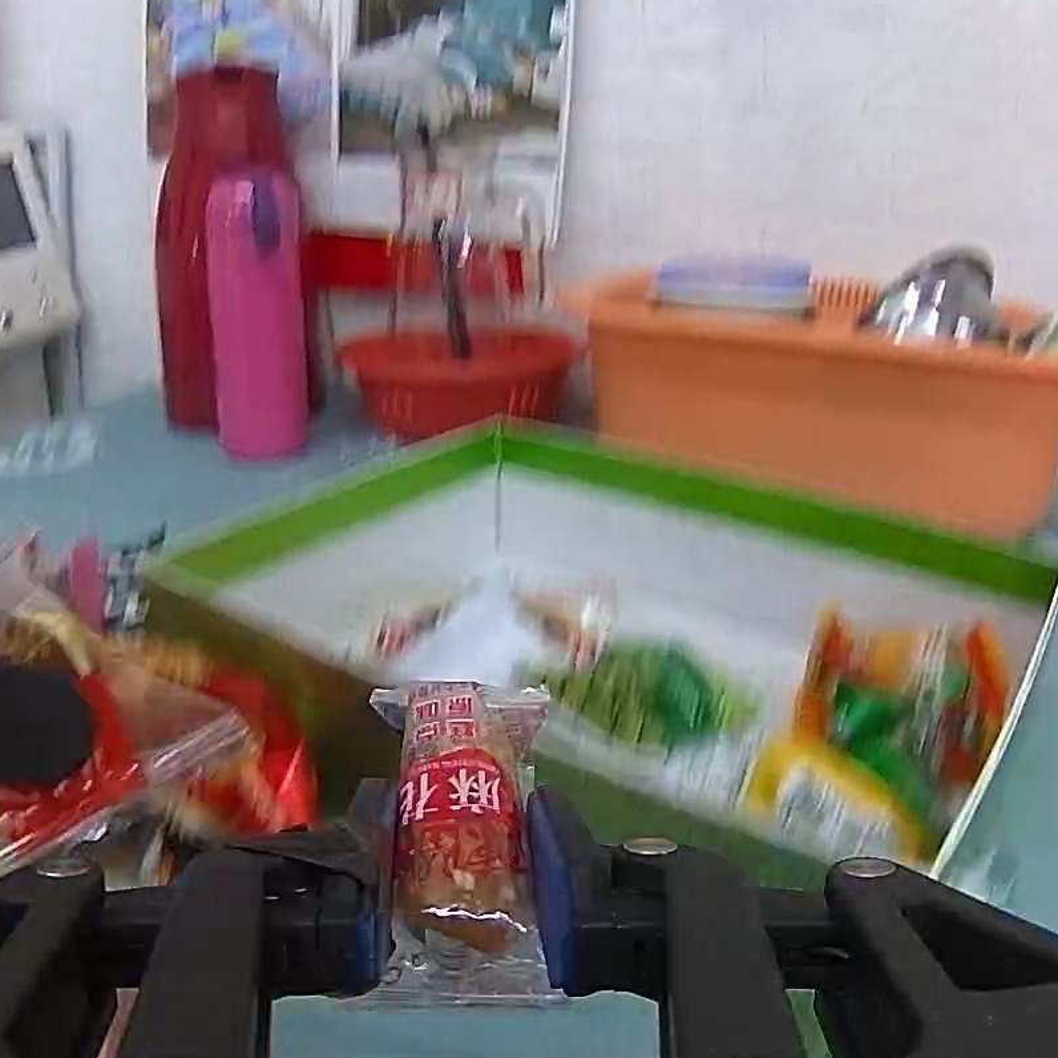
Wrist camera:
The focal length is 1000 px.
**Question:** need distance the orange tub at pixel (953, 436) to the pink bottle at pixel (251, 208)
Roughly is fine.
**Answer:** ~45 centimetres.

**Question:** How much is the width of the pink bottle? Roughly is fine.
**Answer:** ~6 centimetres.

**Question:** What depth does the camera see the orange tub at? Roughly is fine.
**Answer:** ~47 centimetres.

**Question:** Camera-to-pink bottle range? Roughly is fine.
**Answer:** ~61 centimetres.

